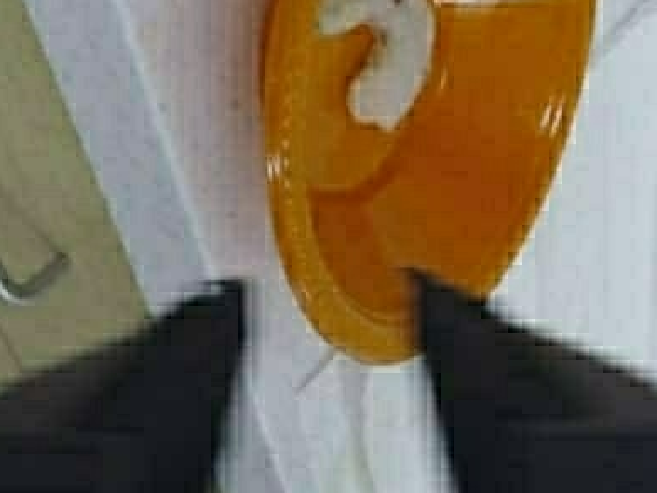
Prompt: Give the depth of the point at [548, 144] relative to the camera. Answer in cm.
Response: 35.7cm

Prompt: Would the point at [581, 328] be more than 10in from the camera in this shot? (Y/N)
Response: Y

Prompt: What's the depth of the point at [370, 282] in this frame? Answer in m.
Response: 0.321m

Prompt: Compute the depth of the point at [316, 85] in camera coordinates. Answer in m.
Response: 0.315m

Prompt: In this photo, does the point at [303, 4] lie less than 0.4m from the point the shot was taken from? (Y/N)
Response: Y

